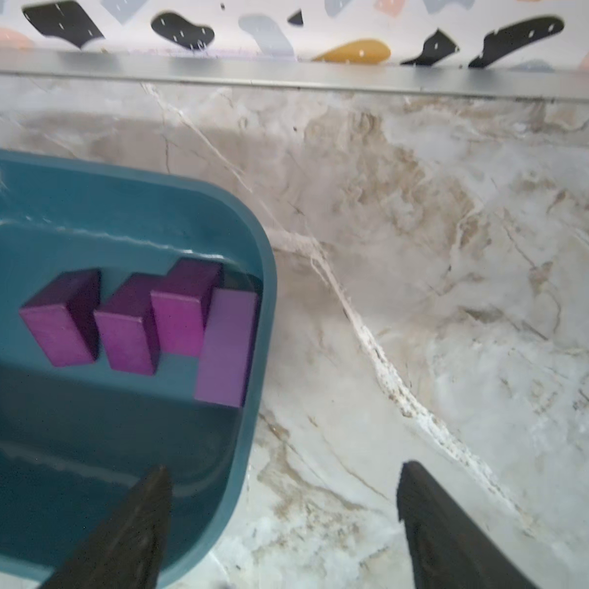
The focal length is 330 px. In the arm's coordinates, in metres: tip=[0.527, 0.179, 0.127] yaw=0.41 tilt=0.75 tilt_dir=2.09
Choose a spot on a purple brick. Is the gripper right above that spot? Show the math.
Purple brick: at (219, 385)
Going straight down, the gripper lands at: (303, 437)
Offset right in the image ≈ -0.046 m
Offset up in the image ≈ 0.027 m
Image right, in the arm's axes = (cos(yaw), sin(yaw)) = (cos(0.41), sin(0.41)) = (0.917, 0.399)
Image up, in the arm's axes = (-sin(yaw), cos(yaw)) = (-0.399, 0.917)
Move = offset right × image right + offset up × image up = -0.046 × (0.917, 0.399) + 0.027 × (-0.399, 0.917) = (-0.053, 0.006) m
Goal = tip + move = (0.527, 0.179) + (-0.053, 0.006) = (0.474, 0.185) m
Length of the move = √((-0.053)² + 0.006²) = 0.053 m
Lined up (within 0.02 m)? 0.053 ≥ 0.02, so no
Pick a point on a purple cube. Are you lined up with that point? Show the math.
Purple cube: at (55, 313)
Going straight down, the gripper lands at: (303, 437)
Offset right in the image ≈ -0.137 m
Offset up in the image ≈ 0.062 m
Image right, in the arm's axes = (cos(yaw), sin(yaw)) = (cos(0.41), sin(0.41)) = (0.917, 0.399)
Image up, in the arm's axes = (-sin(yaw), cos(yaw)) = (-0.399, 0.917)
Move = offset right × image right + offset up × image up = -0.137 × (0.917, 0.399) + 0.062 × (-0.399, 0.917) = (-0.150, 0.002) m
Goal = tip + move = (0.527, 0.179) + (-0.150, 0.002) = (0.377, 0.181) m
Length of the move = √((-0.150)² + 0.002²) = 0.150 m
Lined up (within 0.02 m)? 0.150 ≥ 0.02, so no
